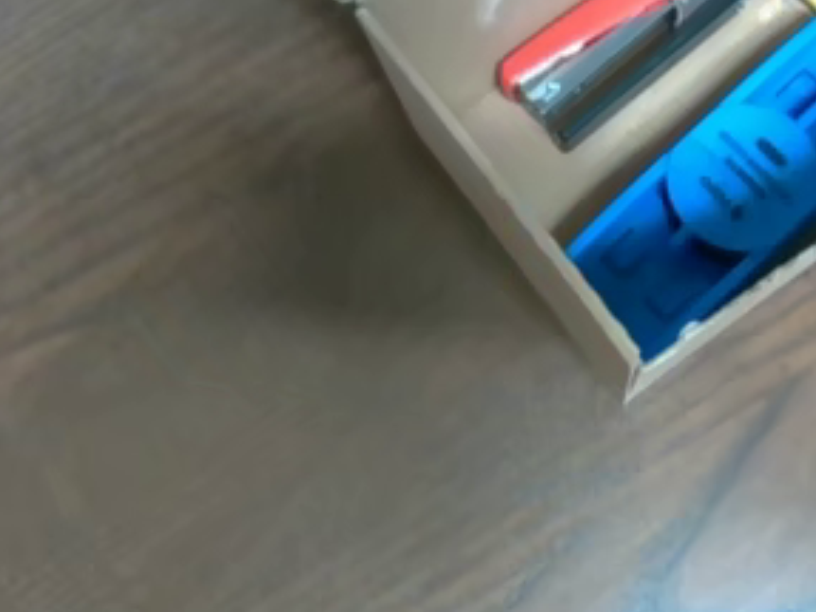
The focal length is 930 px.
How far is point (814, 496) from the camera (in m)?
0.329
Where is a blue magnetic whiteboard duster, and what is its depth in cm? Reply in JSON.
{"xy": [689, 234], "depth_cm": 32.2}
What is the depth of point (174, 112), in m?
0.376
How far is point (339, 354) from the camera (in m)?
0.353
